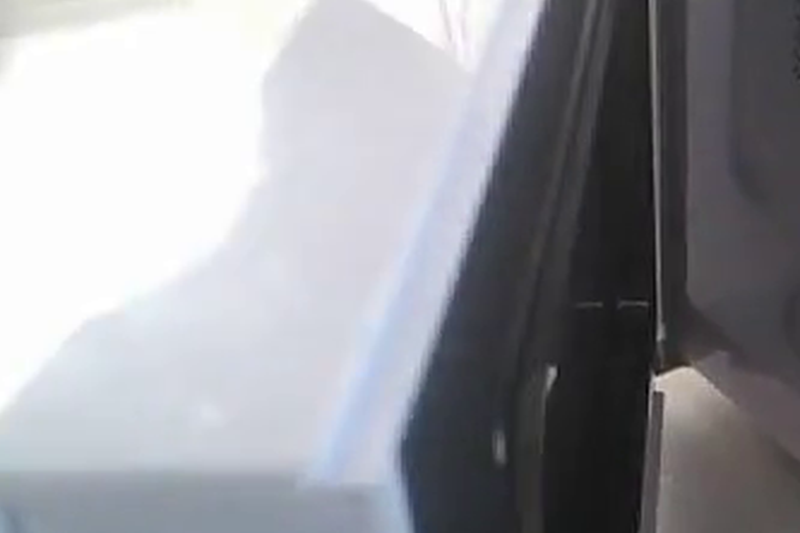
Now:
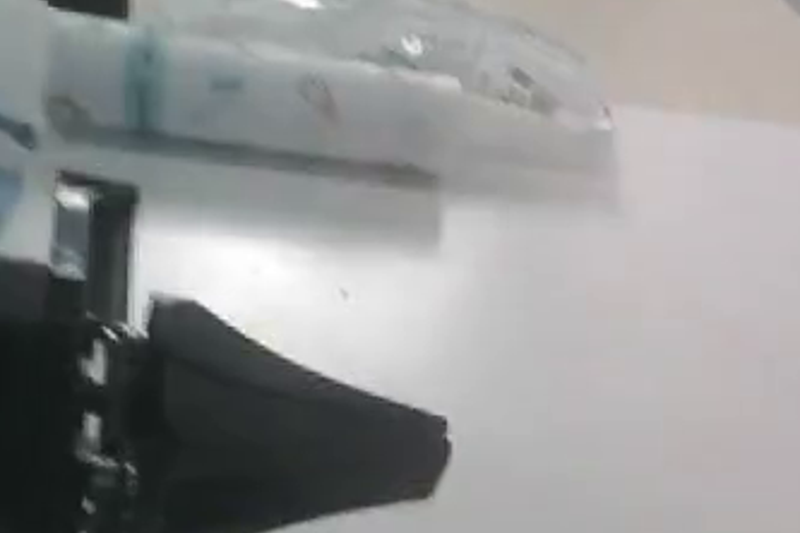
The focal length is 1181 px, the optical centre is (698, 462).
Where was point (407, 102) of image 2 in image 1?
out of view
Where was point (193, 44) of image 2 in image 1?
out of view
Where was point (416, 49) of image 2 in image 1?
out of view
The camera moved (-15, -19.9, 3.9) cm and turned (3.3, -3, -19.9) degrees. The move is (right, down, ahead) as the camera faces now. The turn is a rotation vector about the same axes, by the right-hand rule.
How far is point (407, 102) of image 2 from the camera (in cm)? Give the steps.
Same point in image 1: out of view, so can't triangulate
Estimated depth ~ 75.1 cm
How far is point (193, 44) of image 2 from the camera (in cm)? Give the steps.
Same point in image 1: out of view, so can't triangulate
Estimated depth ~ 66.9 cm
